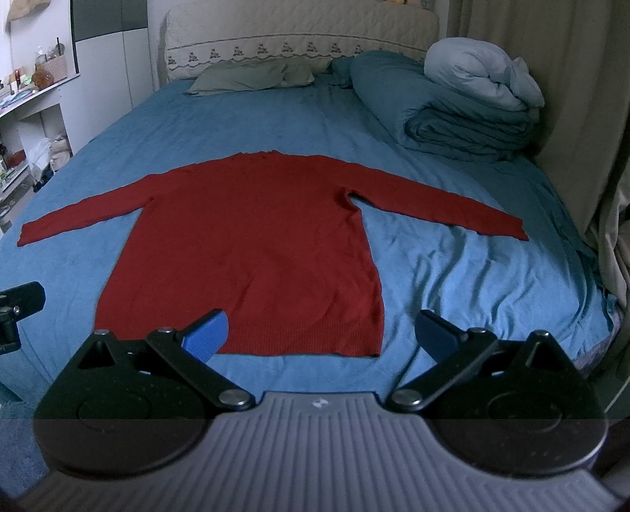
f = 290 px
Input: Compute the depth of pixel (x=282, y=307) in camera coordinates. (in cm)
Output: 40.6
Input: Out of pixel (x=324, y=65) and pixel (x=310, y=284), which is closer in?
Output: pixel (x=310, y=284)
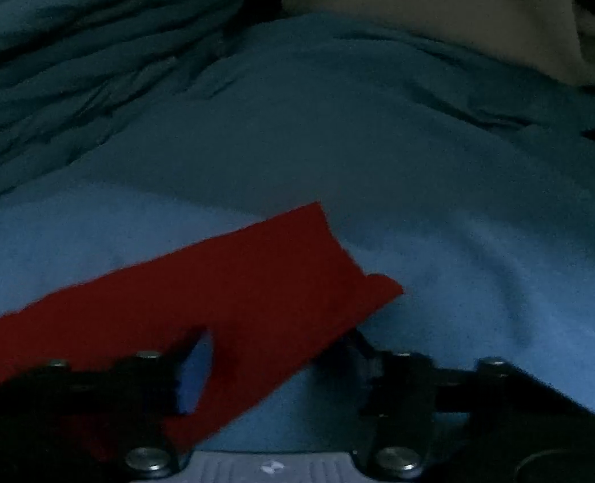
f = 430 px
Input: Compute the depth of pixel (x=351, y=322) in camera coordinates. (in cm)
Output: 13.4
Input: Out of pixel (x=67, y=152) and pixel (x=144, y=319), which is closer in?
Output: pixel (x=144, y=319)
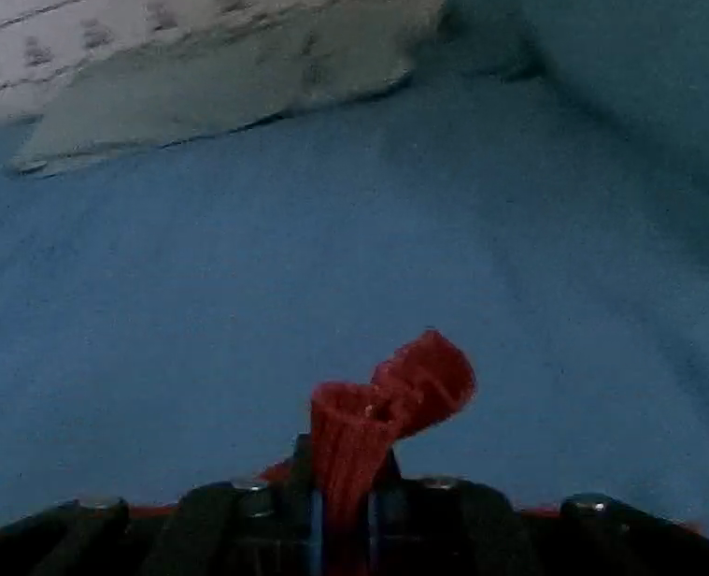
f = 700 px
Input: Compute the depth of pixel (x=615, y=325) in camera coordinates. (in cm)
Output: 37.5
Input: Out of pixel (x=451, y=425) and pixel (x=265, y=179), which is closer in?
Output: pixel (x=451, y=425)
